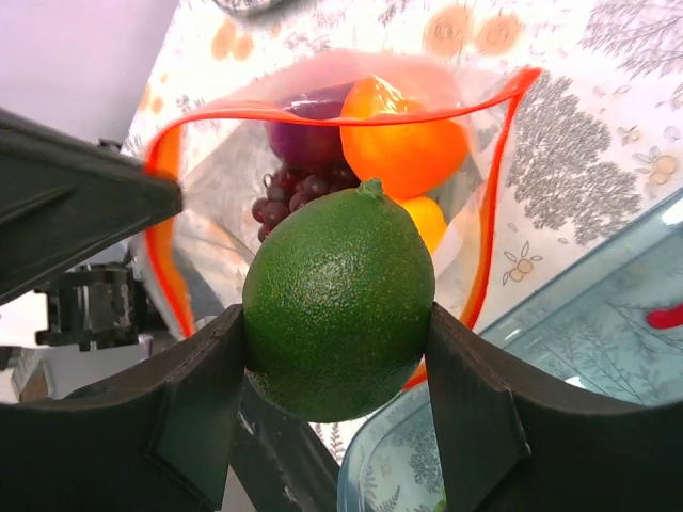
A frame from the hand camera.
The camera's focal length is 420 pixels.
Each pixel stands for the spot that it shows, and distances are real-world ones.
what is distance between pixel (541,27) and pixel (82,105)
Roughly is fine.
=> 584 millimeters
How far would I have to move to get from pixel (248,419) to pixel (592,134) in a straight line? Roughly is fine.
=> 393 millimeters
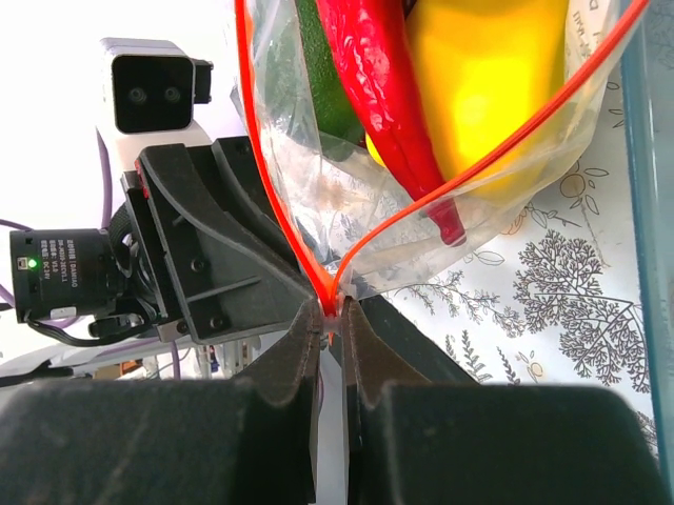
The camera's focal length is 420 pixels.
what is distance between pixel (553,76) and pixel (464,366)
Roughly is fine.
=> 207 millimeters
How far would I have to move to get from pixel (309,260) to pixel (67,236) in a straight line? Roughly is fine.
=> 178 millimeters
